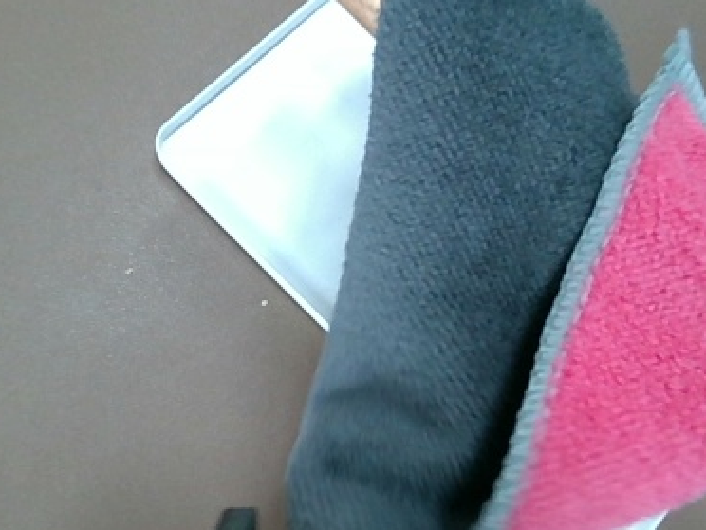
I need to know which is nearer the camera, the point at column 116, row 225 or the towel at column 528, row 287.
The towel at column 528, row 287 is nearer.
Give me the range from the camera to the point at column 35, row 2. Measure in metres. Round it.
Roughly 0.27 m from the viewpoint.
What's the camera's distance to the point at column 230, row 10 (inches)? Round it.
11 in or so.
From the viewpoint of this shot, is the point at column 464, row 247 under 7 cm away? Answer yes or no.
no
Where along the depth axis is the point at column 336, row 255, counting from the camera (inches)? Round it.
11 in.
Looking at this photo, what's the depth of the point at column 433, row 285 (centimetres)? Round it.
The point at column 433, row 285 sits about 12 cm away.
